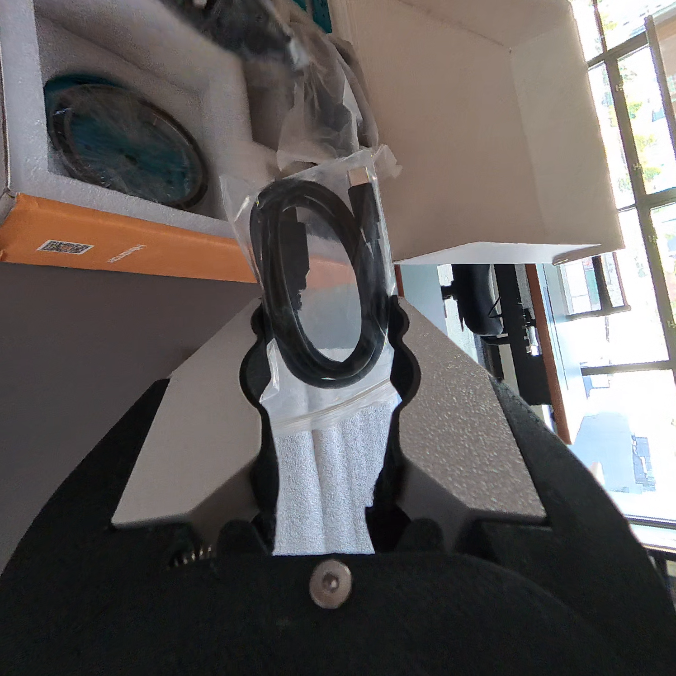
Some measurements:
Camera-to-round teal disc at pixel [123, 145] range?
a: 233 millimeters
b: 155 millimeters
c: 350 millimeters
a
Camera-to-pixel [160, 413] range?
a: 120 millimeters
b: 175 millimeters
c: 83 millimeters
c
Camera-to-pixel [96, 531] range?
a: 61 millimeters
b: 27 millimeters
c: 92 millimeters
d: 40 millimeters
a
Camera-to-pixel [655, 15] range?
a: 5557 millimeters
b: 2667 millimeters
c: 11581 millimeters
b
